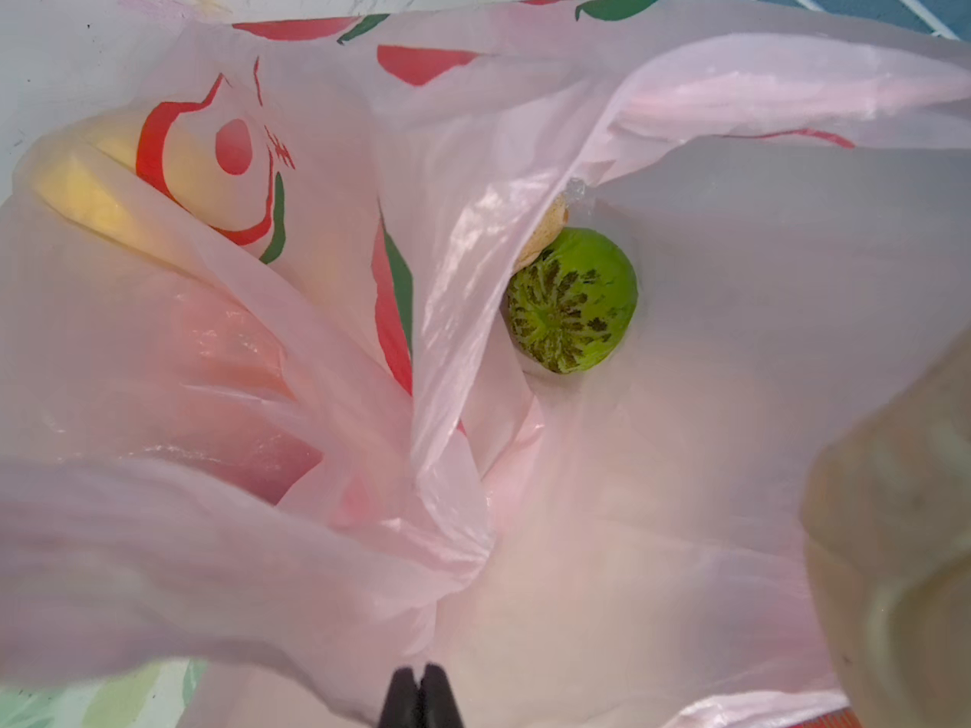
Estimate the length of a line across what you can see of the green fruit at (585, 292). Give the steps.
Actual size ≈ 6.5 cm
Edge pixels: (522, 350), (626, 256)
Size in pixels = sqrt((626 - 522)^2 + (350 - 256)^2) = 140 px
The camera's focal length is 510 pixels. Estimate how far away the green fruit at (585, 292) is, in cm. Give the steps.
Depth = focal length * actual size / size in pixels = 510 * 6.5 / 140 = 23.7 cm
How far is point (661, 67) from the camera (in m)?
0.096
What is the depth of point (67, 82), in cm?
24.8
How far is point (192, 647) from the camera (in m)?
0.208
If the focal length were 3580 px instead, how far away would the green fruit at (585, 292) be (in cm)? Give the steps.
Depth = focal length * actual size / size in pixels = 3580 * 6.5 / 140 = 166.2 cm
